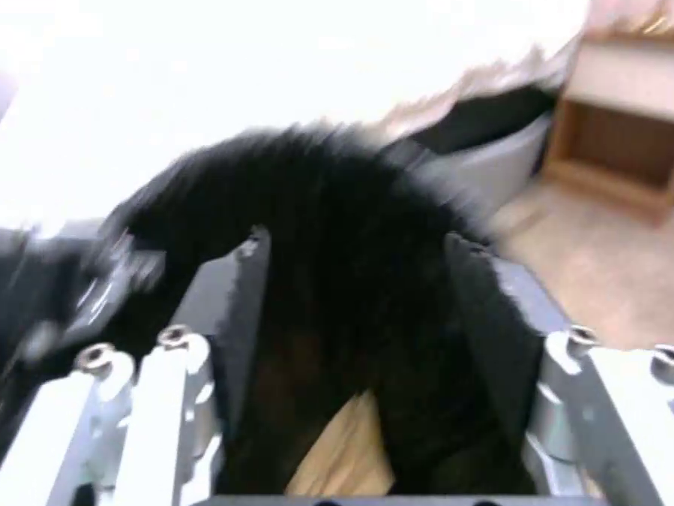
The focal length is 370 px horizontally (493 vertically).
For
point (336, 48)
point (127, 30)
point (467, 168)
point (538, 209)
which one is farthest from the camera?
point (538, 209)

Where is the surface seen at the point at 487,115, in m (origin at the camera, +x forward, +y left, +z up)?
(1.137, -0.465, 0.317)

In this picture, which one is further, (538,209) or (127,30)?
(538,209)

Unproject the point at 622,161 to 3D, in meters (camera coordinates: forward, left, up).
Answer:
(1.406, -1.089, 0.260)

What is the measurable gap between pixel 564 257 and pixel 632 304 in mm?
189

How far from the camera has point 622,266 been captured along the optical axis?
3.499 feet

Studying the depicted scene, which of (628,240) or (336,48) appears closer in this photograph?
(336,48)

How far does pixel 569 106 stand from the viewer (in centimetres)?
141.4

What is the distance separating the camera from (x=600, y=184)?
1.366 metres

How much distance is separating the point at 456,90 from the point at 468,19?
0.123 m

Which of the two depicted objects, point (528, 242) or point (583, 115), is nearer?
point (528, 242)

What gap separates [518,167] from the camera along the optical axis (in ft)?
4.260

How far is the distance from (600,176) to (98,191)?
1597mm

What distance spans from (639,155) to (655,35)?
32.6 centimetres

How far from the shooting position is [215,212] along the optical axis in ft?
0.812

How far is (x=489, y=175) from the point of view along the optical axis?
118.1cm

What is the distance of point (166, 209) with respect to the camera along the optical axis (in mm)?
229

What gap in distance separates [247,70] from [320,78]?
0.449 feet

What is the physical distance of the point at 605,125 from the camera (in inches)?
55.50

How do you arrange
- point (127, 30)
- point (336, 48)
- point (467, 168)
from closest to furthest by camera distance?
point (127, 30)
point (336, 48)
point (467, 168)

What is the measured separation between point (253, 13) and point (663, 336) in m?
1.019

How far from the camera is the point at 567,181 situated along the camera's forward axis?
1451mm

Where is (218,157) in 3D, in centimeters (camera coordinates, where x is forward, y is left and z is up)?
(24.0, 7.8, 4.7)
